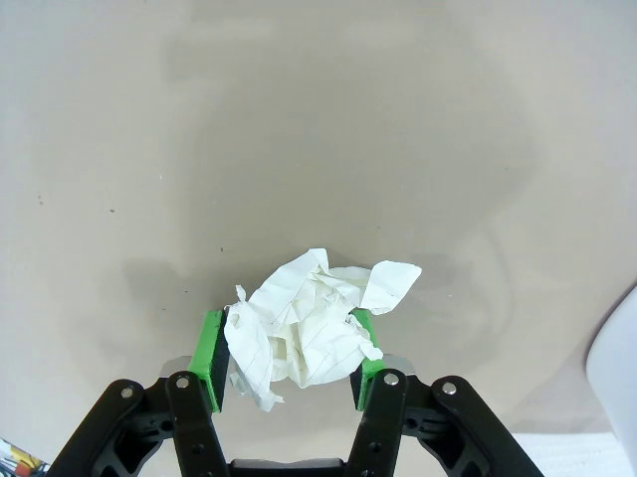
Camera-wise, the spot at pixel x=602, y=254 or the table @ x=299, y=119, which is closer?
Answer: the table @ x=299, y=119
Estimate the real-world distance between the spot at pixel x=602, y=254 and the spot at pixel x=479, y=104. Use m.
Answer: approximately 0.104 meters
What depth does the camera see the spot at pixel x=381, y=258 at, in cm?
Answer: approximately 13.4 centimeters
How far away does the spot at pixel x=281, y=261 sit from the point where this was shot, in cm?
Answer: approximately 13.4 centimeters
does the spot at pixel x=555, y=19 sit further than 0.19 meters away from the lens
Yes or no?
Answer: no
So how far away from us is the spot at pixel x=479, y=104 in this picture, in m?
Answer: approximately 0.105 meters
